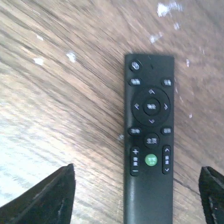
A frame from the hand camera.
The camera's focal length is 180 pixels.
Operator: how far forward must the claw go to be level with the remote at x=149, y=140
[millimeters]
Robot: Approx. 42 millimeters.
